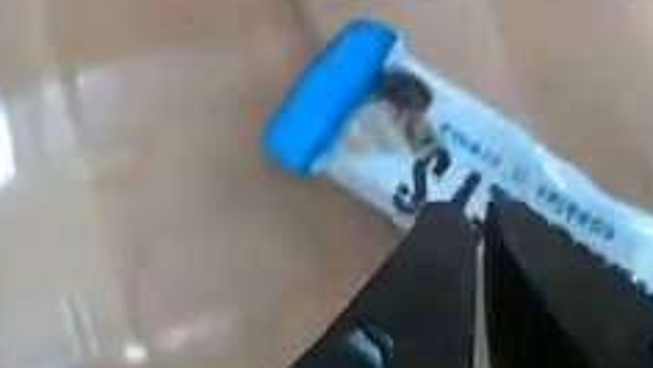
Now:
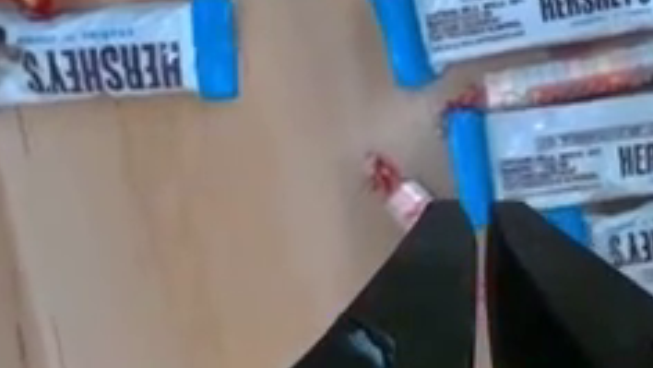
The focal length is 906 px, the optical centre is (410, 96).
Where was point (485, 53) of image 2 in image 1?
out of view
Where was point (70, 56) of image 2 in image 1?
out of view
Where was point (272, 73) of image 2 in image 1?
out of view
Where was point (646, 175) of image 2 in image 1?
out of view
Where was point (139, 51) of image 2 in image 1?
out of view
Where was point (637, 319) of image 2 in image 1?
on the gripper
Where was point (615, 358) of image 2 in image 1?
on the gripper
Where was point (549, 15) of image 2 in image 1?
out of view
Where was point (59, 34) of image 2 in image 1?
out of view
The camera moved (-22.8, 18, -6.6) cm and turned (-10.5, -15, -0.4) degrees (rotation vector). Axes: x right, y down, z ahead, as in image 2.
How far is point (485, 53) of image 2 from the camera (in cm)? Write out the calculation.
Same point in image 1: out of view, so can't triangulate
Estimated depth ≈ 25.8 cm
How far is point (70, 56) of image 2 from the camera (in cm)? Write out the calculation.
Same point in image 1: out of view, so can't triangulate
Estimated depth ≈ 27.2 cm
